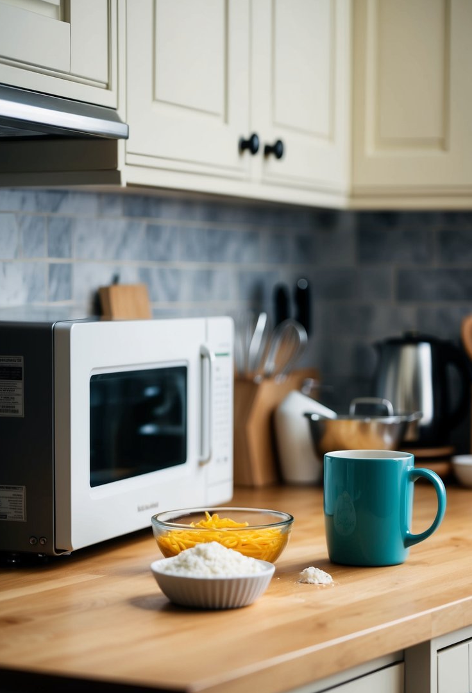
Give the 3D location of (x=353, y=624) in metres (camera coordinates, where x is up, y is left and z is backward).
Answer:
(-0.30, -0.13, -1.11)

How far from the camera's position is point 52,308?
5.78 ft

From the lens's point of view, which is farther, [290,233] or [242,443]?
[290,233]

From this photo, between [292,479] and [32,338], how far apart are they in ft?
3.04

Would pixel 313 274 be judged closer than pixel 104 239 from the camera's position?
No

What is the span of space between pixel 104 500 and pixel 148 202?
32.4 inches

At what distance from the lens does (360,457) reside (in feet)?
4.62

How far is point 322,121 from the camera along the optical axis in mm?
2040

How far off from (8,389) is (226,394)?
20.2 inches

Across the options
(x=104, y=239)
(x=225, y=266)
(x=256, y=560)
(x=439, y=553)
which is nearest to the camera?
(x=256, y=560)

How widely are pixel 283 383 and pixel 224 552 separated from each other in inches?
40.7

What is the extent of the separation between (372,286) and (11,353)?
1.37 meters

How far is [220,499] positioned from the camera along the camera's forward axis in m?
1.76

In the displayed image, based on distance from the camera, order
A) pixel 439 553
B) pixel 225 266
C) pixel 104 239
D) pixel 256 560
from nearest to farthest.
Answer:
1. pixel 256 560
2. pixel 439 553
3. pixel 104 239
4. pixel 225 266

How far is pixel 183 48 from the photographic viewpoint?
1607mm

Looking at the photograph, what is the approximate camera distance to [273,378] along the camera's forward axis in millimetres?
2196

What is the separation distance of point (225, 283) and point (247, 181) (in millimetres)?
523

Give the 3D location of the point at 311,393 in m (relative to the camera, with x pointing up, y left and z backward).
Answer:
(-0.11, -0.18, -2.44)

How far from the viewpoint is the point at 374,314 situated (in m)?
2.54

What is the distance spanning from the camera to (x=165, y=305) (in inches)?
83.3

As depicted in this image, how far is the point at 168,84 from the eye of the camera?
1.58 metres

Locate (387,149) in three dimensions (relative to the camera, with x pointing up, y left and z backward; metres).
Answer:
(0.41, -0.32, -2.14)

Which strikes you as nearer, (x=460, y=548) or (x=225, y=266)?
(x=460, y=548)
